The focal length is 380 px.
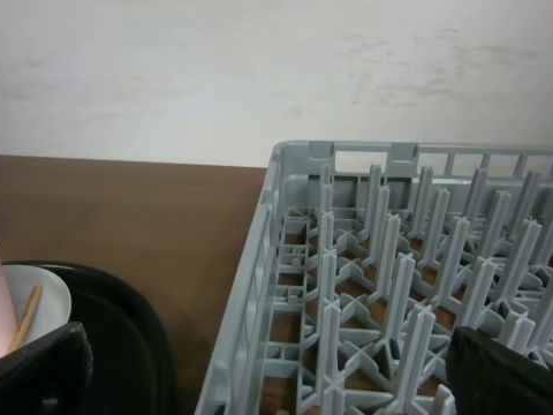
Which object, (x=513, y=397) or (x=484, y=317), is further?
(x=484, y=317)

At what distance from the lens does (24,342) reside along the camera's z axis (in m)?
0.30

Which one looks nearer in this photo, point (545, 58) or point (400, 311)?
point (400, 311)

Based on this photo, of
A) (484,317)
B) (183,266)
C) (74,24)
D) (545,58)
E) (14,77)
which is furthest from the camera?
(14,77)

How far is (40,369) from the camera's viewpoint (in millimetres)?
73

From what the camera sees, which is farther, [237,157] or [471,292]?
[237,157]

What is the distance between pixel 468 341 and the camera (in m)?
0.09

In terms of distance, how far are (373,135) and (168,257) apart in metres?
0.37

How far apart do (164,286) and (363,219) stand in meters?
0.25

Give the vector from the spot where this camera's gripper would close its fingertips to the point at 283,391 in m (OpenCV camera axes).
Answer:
(0.008, 0.098, 0.174)

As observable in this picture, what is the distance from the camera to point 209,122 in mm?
624

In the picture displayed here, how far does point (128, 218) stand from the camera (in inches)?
19.72

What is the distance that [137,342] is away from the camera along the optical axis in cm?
31.0

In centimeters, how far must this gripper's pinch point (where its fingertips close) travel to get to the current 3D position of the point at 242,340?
12.1

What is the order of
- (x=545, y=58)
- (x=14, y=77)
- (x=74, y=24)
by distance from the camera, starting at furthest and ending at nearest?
(x=14, y=77) → (x=74, y=24) → (x=545, y=58)

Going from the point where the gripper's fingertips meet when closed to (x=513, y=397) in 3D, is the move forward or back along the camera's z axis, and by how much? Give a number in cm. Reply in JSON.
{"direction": "back", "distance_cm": 2.4}

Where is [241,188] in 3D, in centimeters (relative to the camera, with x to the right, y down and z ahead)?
(-5.5, -3.0, 57.9)

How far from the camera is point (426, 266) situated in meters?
0.39

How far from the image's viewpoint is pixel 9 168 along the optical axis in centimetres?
66.4

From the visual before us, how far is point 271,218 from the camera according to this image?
0.32 meters

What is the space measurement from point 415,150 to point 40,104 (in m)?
0.64

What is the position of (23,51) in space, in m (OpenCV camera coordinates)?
(-0.430, -0.266, 0.617)

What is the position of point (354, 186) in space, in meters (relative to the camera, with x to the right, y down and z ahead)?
(0.098, -0.027, 0.478)

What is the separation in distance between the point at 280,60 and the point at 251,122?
4.24 inches

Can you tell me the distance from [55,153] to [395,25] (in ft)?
2.08

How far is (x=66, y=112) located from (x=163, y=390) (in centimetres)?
57.6

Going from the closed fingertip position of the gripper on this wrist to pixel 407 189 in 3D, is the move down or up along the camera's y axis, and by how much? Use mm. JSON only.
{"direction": "up", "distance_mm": 57}
